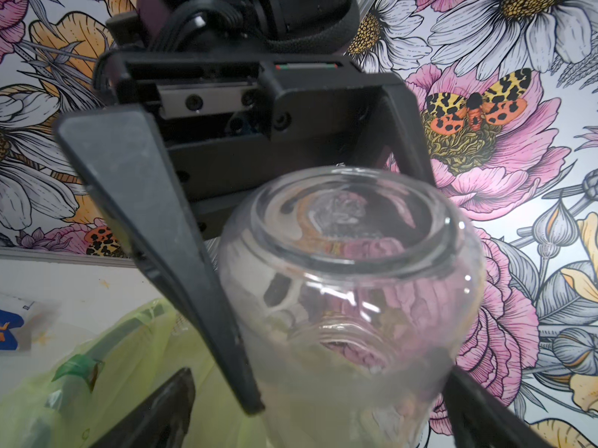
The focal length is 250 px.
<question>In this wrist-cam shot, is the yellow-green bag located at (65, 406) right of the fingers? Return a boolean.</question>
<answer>False</answer>
